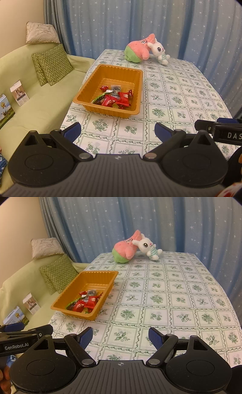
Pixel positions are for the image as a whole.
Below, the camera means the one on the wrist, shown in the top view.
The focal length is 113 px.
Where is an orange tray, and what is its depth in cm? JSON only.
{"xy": [139, 84], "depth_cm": 43.4}
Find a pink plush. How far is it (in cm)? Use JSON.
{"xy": [138, 50], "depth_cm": 64.6}
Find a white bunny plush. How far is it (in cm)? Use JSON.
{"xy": [159, 52], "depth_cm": 66.6}
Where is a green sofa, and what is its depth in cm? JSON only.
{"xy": [37, 103], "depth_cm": 85.4}
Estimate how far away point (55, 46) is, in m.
1.111
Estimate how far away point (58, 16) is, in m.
1.000
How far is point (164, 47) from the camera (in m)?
0.889
